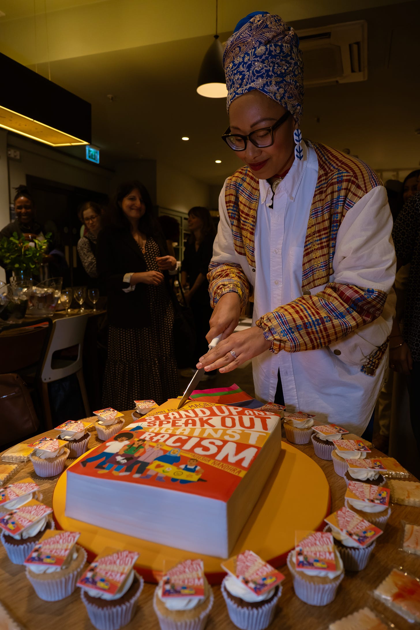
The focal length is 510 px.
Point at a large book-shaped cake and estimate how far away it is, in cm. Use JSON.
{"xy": [179, 476], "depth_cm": 78.7}
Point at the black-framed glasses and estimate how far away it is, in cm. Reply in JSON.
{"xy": [253, 136], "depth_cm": 112.4}
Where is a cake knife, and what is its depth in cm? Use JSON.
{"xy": [197, 376], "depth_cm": 109.8}
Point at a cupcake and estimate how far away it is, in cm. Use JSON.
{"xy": [314, 574], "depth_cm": 69.8}
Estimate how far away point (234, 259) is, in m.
1.43
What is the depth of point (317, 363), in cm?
123.8
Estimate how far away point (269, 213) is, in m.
1.29
